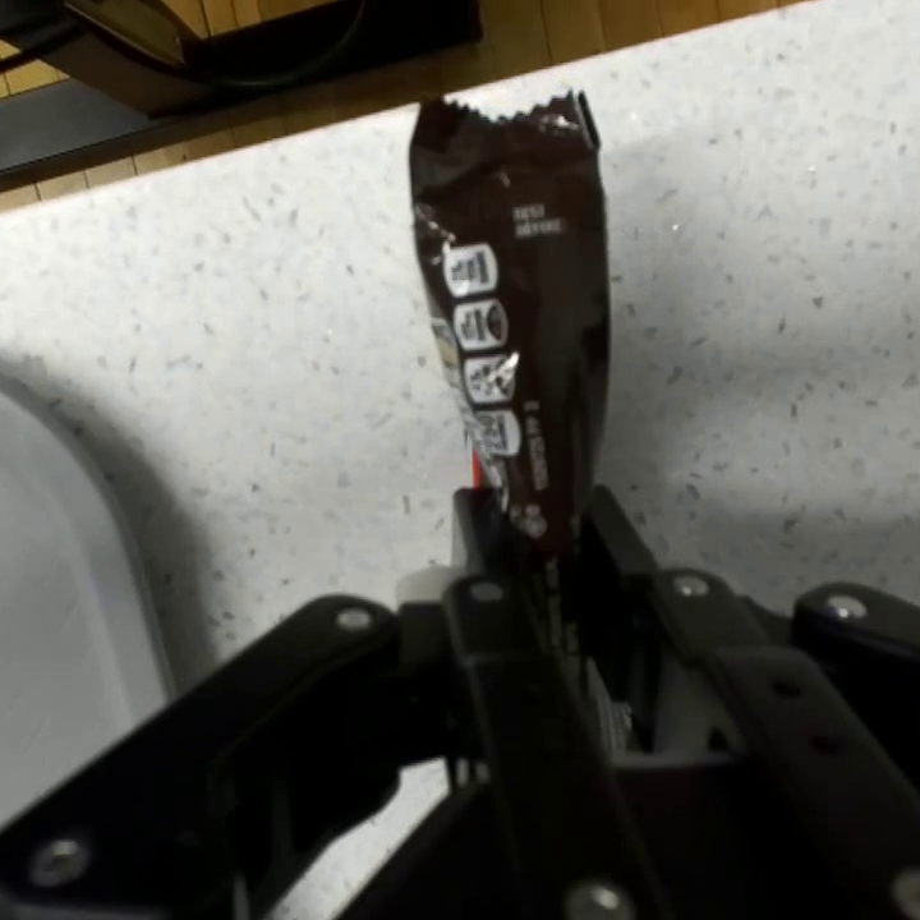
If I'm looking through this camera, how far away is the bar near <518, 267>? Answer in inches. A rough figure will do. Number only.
5
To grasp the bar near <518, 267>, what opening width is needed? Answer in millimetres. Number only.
26
